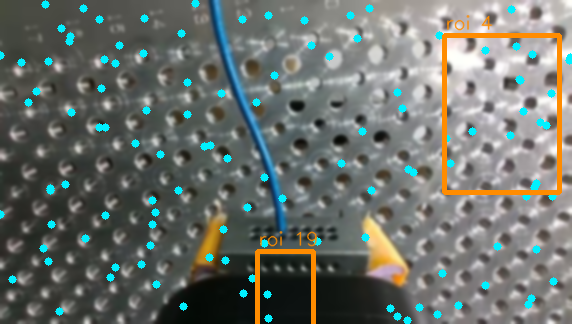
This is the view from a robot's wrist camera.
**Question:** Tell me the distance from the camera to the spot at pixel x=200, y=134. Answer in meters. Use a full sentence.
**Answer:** From the lens, the spot at pixel x=200, y=134 is about 0.206 m away.

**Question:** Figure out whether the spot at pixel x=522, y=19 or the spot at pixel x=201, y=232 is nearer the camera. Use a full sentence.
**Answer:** Comparing the spot at pixel x=201, y=232 and the spot at pixel x=522, y=19, the smaller distance from the camera belongs to the spot at pixel x=522, y=19.

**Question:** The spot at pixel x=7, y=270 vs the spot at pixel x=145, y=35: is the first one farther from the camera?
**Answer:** yep

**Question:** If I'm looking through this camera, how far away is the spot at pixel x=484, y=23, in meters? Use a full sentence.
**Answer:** The camera depth at the spot at pixel x=484, y=23 is 0.185 m.

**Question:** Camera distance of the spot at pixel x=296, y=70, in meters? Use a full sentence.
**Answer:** The camera's distance to the spot at pixel x=296, y=70 comes out to 0.193 m.

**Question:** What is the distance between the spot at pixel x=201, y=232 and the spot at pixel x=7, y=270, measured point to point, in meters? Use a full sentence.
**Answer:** The 3D distance between the spot at pixel x=201, y=232 and the spot at pixel x=7, y=270 comes to 0.112 m.

